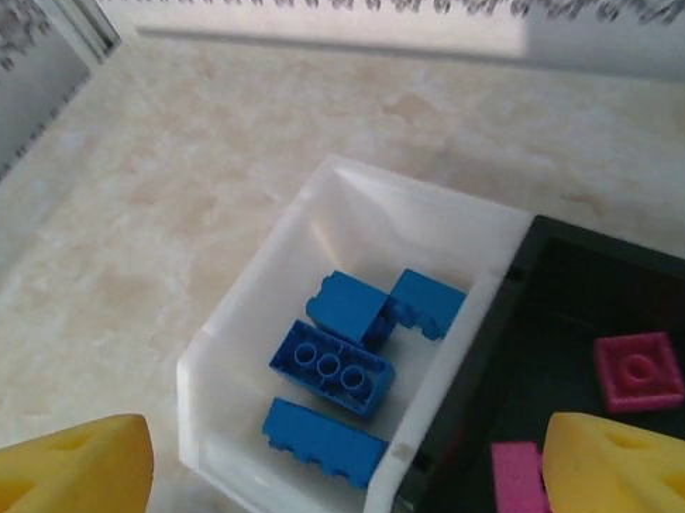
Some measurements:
1. Next, the distance between the spot at pixel x=102, y=7 and the spot at pixel x=364, y=251. In inches, please.
about 18.8 inches
2. Does the camera see the spot at pixel x=423, y=26 at a greater distance than the spot at pixel x=16, y=76? True or false?
false
3. Tell me the distance from the viewpoint to the spot at pixel x=364, y=251. In inches, please.
about 13.5 inches
4. Depth estimate for the spot at pixel x=667, y=65, please. In inches, please.
about 14.9 inches
5. How far away does the spot at pixel x=102, y=7 sit from the point where this was shot in inches?
about 24.0 inches
6. Which of the two, the spot at pixel x=289, y=193 or the spot at pixel x=140, y=493, is further from the camera?
the spot at pixel x=289, y=193
